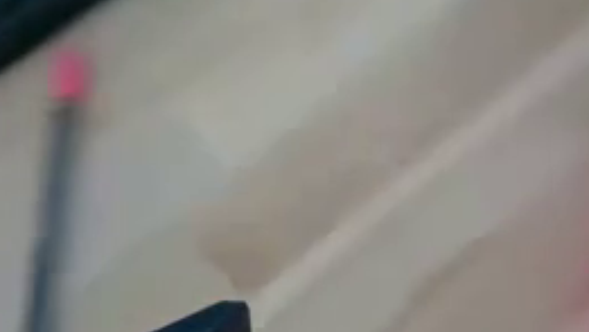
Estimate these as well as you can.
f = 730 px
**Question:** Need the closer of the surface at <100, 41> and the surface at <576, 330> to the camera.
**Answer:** surface at <576, 330>

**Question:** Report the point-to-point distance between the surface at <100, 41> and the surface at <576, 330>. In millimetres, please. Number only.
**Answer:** 239

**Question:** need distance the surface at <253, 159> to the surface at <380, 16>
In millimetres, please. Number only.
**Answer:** 86

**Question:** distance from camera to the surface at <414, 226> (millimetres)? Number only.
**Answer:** 300

